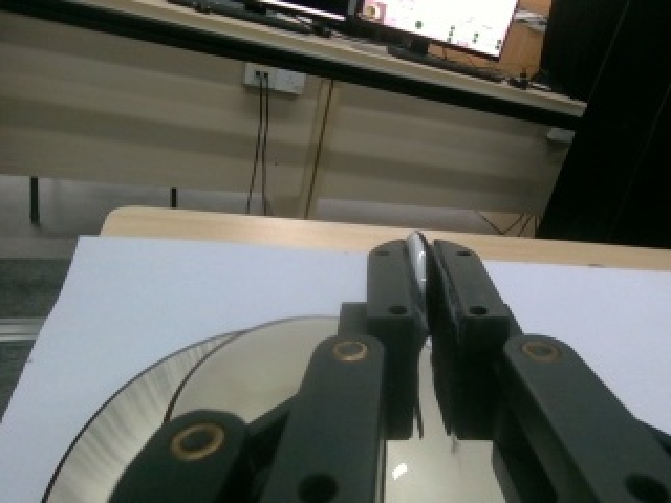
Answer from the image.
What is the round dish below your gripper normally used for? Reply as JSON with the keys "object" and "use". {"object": "plate", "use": "serving food"}
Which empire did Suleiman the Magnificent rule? The Ottoman Empire
Work out how far point <575, 342> is from the camera's viewpoint. Measure in centimeters. Round it. Just the number. 34
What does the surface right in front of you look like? It is a light wooden tabletop mostly covered by a plain white sheet.
Depth estimate for point <221, 26>, please. Measure in centimeters. Round it. Just the number. 96
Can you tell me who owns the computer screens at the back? No, I can't tell from the photo.
